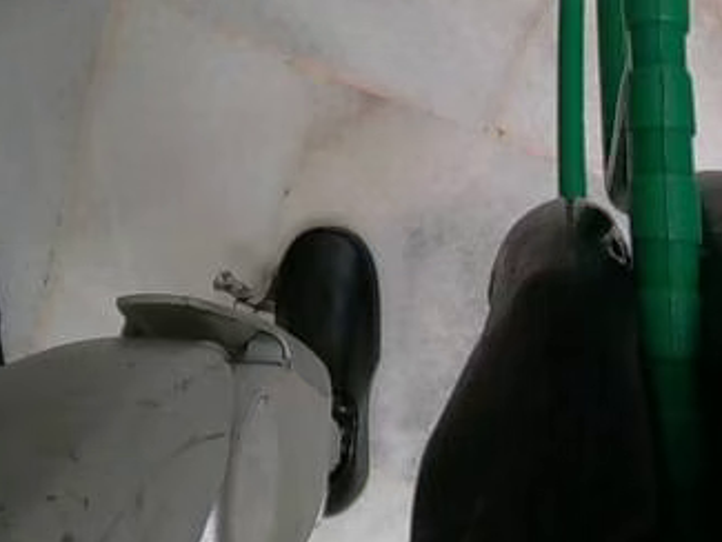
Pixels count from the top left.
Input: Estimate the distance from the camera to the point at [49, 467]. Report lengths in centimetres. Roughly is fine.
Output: 19 centimeters
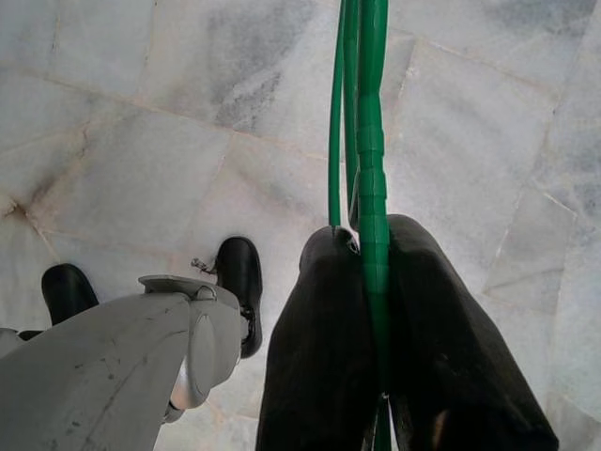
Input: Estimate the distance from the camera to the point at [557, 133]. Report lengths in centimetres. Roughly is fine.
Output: 68 centimeters
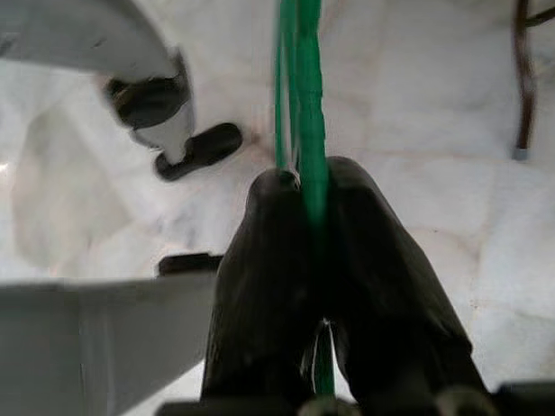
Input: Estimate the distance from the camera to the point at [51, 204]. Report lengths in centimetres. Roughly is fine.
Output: 79 centimeters
